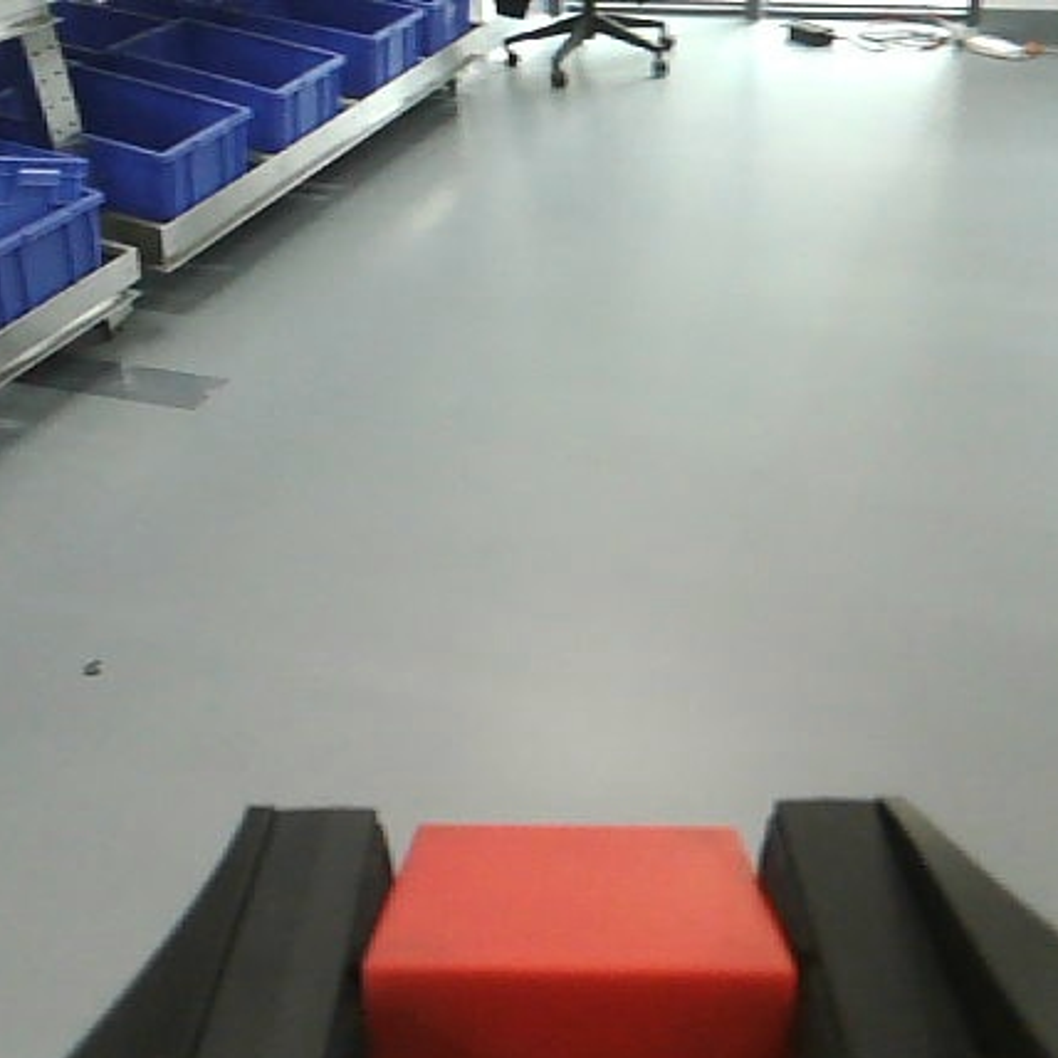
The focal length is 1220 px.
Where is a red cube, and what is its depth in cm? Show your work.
Position in the image: (579, 1027)
Endpoints: (364, 1004), (794, 1004)
Size in the image = 794 - 364 = 430 px
True size ≈ 3.4 cm
Depth = focal length · true size / size in the image = 1220 · 3.4 / 430 = 9.6 cm
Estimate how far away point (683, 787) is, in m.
1.550
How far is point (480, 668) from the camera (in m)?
1.716
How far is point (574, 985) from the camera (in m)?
0.096
